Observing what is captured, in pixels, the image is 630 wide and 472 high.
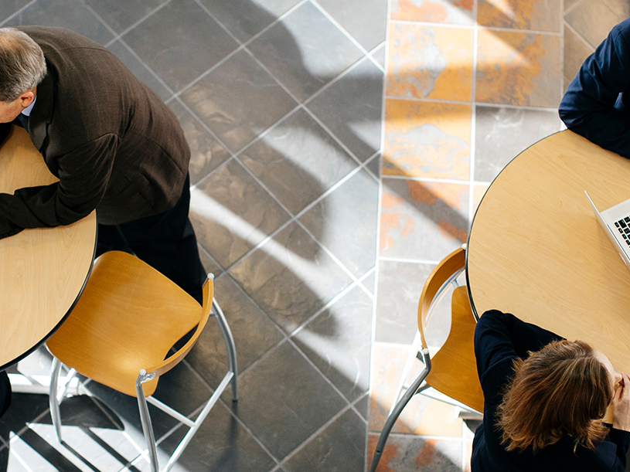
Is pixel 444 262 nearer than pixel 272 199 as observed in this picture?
Yes

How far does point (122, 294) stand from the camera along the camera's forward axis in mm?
2731

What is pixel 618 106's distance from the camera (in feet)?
9.53

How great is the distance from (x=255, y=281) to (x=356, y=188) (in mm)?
642

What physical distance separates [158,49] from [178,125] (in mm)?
1355

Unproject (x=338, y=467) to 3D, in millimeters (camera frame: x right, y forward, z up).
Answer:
(93, 3239, -919)

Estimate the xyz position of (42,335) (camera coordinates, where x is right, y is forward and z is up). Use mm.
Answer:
(-792, 2335, -290)

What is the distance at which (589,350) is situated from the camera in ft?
6.97

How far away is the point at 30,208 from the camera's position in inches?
94.5

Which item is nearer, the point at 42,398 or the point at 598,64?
the point at 598,64

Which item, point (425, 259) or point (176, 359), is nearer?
point (176, 359)

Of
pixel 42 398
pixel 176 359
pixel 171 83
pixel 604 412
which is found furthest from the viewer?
pixel 171 83

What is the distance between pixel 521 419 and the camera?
2071 mm

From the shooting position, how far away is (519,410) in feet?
6.79

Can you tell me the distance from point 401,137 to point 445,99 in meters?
0.32

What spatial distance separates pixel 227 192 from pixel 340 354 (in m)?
0.90

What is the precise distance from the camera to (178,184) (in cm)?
273

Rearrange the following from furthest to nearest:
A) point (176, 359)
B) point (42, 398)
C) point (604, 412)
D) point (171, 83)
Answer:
point (171, 83) > point (42, 398) > point (176, 359) > point (604, 412)

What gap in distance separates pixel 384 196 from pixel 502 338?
1.48m

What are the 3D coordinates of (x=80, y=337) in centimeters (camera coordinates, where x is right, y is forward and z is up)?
(-78, 266, -34)

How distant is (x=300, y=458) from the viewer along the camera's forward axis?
3.25 metres

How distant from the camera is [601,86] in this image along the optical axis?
2743 millimetres

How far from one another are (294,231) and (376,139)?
607 mm
